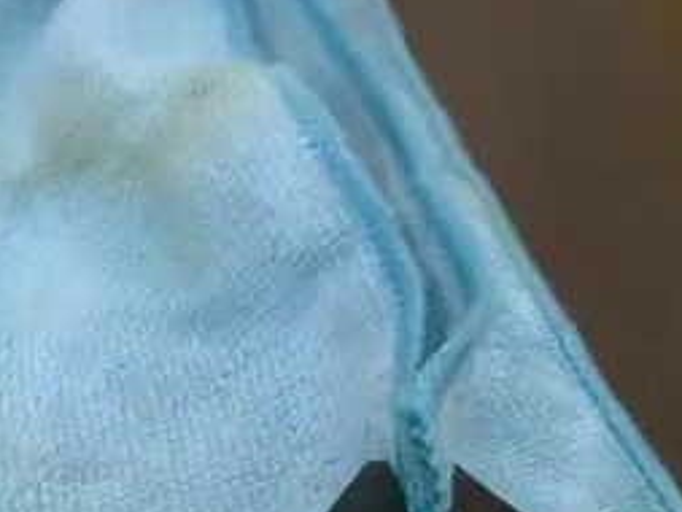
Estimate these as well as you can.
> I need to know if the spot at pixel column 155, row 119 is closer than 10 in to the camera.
yep
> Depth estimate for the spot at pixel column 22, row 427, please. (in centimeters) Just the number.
15.8
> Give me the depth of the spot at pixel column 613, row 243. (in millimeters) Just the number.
199
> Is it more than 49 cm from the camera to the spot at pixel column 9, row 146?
nope
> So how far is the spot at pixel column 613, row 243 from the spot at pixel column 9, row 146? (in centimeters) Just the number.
13.9
